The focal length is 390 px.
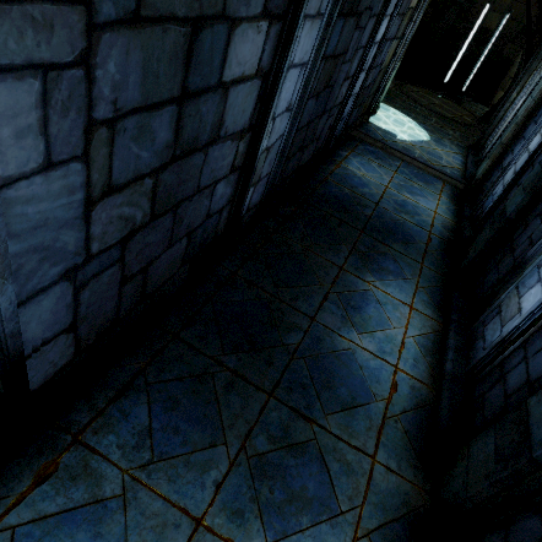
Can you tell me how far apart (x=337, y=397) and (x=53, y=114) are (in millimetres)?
3234

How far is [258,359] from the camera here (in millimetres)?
3856

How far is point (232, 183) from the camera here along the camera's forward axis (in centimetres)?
398

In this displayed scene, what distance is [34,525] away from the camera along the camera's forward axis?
2.55 metres

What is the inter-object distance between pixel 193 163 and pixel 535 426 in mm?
3039

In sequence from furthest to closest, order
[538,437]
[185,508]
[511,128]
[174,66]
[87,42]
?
[511,128], [185,508], [538,437], [174,66], [87,42]

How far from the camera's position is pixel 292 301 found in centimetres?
456

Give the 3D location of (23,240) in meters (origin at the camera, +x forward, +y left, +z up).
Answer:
(1.95, 1.17, 0.15)

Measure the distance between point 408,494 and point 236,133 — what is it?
135 inches

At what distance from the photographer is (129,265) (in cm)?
299

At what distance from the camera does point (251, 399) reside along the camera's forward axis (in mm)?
3545

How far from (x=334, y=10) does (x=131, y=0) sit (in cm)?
300

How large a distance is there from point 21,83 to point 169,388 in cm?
255

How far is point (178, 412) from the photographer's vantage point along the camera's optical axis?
328 centimetres

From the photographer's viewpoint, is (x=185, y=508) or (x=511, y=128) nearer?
(x=185, y=508)

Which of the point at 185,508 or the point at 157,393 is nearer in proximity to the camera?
the point at 185,508

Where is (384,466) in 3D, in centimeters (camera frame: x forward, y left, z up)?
(344, -100, -170)

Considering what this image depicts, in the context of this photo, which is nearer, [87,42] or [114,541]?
[87,42]

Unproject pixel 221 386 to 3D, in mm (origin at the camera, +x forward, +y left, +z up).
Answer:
(3545, 426, -1016)

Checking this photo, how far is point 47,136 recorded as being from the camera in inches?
68.7

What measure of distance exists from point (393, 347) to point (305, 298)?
1.15 metres

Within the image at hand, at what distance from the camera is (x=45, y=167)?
1.82 m

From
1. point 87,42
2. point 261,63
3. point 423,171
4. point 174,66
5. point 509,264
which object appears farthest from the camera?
point 423,171
